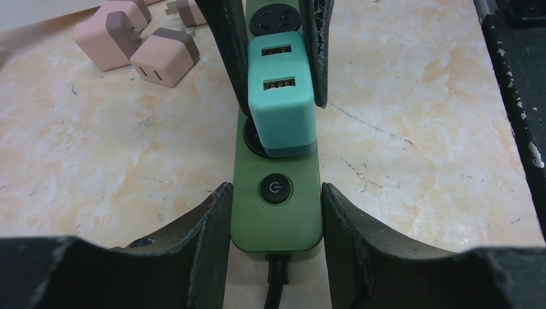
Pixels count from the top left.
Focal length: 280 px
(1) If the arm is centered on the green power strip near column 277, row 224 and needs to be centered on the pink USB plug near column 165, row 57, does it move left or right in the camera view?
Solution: left
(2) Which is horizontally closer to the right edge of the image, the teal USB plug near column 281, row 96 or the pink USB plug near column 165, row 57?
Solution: the teal USB plug
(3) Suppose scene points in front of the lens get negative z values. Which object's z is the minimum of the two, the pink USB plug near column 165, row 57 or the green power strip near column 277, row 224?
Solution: the pink USB plug
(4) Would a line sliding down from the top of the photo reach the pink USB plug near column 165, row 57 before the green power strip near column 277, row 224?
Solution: yes
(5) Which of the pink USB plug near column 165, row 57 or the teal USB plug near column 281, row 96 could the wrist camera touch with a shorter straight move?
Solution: the teal USB plug
